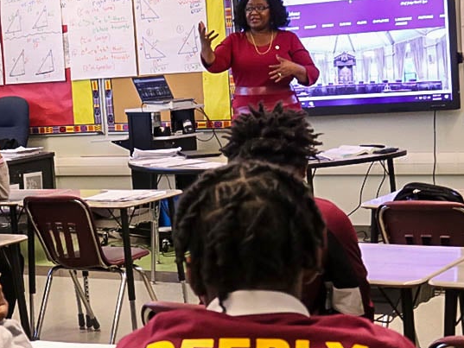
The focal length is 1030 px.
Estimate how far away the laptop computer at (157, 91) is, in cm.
695.3
